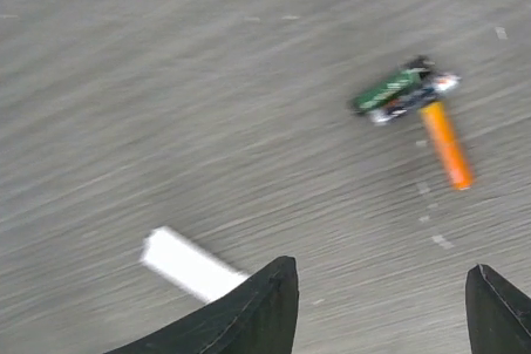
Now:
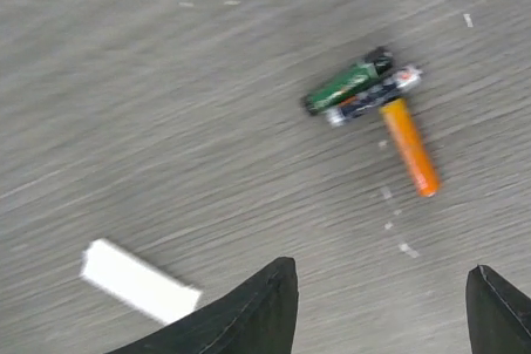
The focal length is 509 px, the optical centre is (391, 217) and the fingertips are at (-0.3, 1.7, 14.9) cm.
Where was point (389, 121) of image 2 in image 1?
[428, 121]
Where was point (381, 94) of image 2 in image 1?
[421, 97]
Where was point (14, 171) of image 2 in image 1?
[91, 165]
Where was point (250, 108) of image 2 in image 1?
[303, 109]
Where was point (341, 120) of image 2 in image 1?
[385, 120]
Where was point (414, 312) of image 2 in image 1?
[445, 300]
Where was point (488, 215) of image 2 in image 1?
[516, 209]
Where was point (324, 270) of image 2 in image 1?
[363, 259]
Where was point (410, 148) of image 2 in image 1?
[446, 146]
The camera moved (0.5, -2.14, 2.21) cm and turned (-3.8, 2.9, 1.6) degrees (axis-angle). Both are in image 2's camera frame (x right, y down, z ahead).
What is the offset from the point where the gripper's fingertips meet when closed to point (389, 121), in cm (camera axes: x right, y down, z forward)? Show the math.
In image 1: (428, 121)
Lens distortion: small
With the camera's turn undone = (428, 121) rotated by (3.8, -2.9, -1.6) degrees = (399, 85)
Parallax in y = 85 - 121 = -36 px
Pixels from centre = 85 - 217 = -132 px
Depth = (focal length × move down - pixels from centre × move ahead) / parallax = (509 × (-2.14) - (-132) × 2.21) / (-36) = (-1089.26 - (-291.72)) / (-36) = -797.54 / (-36) = 22.2 cm
Right of the camera = (x - centre x) × depth / focal length = (389 - 391) × 22.2 / 509 = -0.1 cm
Down from the camera = (y - centre y) × depth / focal length = (121 - 217) × 22.2 / 509 = -4.2 cm
Offset = (right, down, depth) - fingertips = (-0.1, -4.2, 22.2) - (-0.3, 1.7, 14.9) = (0.2, -5.9, 7.3) cm
Is that point where the fingertips would close? no
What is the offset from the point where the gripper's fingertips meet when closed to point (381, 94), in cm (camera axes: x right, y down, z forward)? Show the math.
In image 1: (421, 97)
Lens distortion: small
With the camera's turn undone = (421, 97) rotated by (3.8, -2.9, -1.6) degrees = (392, 61)
Parallax in y = 61 - 94 = -33 px
Pixels from centre = 61 - 217 = -156 px
Depth = (focal length × move down - pixels from centre × move ahead) / parallax = (509 × (-2.14) - (-156) × 2.21) / (-33) = (-1089.26 - (-344.76)) / (-33) = -744.5 / (-33) = 22.6 cm
Right of the camera = (x - centre x) × depth / focal length = (381 - 391) × 22.6 / 509 = -0.4 cm
Down from the camera = (y - centre y) × depth / focal length = (94 - 217) × 22.6 / 509 = -5.5 cm
Offset = (right, down, depth) - fingertips = (-0.4, -5.5, 22.6) - (-0.3, 1.7, 14.9) = (-0.1, -7.2, 7.7) cm
Is that point where the fingertips would close? no
